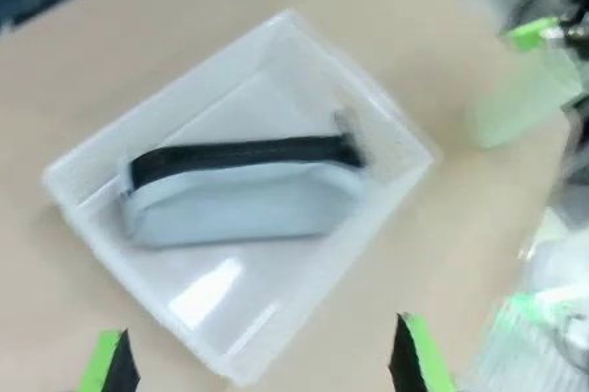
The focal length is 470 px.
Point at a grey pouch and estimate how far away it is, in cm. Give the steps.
Location: (276, 188)
Edge pixels: (121, 200), (365, 182)
Span in the image = √((365 - 121)² + (200 - 182)²) = 245 px
Physical span ≈ 19.6 cm
Depth = focal length · physical span / span in the image = 470 · 19.6 / 245 = 37.6 cm
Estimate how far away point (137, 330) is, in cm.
38.6
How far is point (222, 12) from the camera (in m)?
0.552
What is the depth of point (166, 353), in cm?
38.5
